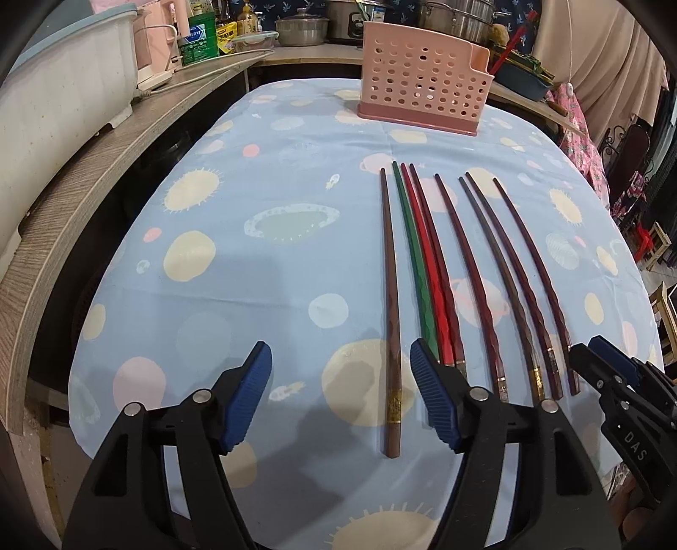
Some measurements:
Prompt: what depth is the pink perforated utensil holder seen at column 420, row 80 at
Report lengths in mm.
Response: 257 mm

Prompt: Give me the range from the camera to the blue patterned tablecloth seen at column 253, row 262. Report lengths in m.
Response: 0.178 m

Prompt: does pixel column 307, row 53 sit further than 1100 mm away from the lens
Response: no

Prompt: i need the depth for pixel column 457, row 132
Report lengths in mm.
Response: 312 mm

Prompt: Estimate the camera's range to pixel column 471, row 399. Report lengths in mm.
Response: 69 mm

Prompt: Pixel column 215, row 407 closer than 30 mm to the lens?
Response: no

